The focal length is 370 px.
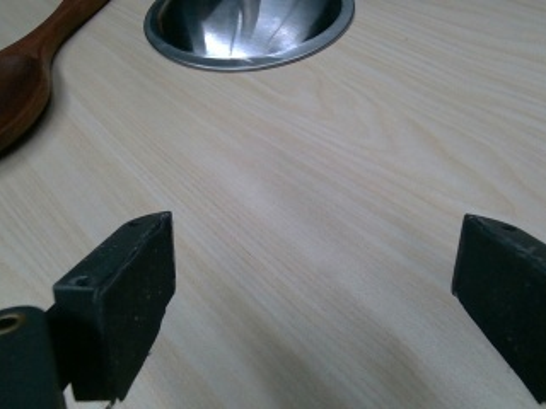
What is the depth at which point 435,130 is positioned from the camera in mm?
183

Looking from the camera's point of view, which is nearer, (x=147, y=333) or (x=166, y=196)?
(x=147, y=333)

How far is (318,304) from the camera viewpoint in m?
0.135

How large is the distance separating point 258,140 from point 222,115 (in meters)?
0.029

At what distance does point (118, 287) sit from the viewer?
0.066 m

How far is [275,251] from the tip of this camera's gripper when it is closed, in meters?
0.040

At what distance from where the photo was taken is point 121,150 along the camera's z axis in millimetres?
191

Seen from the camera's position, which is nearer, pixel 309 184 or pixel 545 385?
pixel 545 385

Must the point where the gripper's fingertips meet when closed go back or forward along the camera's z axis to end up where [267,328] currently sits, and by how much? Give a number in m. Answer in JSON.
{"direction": "forward", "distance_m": 0.020}

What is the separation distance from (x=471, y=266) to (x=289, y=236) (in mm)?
78

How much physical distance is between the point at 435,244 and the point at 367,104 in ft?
0.286

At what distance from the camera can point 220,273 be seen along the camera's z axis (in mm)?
146

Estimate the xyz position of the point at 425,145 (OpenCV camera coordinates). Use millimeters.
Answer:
(74, -28, 177)

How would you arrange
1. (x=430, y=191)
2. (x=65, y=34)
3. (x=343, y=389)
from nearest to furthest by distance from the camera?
(x=343, y=389) < (x=430, y=191) < (x=65, y=34)

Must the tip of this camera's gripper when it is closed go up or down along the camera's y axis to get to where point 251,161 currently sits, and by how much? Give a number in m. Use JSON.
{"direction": "up", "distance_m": 0.027}

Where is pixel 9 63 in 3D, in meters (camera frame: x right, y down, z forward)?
(-0.157, -0.084, 0.222)

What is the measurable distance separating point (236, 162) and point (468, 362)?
0.407 feet

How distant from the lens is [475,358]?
0.395 feet

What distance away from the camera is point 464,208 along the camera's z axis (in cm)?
15.5

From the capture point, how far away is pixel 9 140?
0.191m

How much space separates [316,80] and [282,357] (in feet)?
0.499

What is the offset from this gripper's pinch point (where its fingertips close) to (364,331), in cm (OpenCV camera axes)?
(2.2, 3.8, 1.6)

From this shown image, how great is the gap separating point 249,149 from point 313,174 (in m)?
0.035

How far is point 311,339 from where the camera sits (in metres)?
0.128

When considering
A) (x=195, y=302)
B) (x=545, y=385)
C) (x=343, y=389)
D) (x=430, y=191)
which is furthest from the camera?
(x=430, y=191)

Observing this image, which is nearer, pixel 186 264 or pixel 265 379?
pixel 265 379

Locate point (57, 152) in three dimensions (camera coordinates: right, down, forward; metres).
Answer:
(-0.113, -0.027, 0.195)
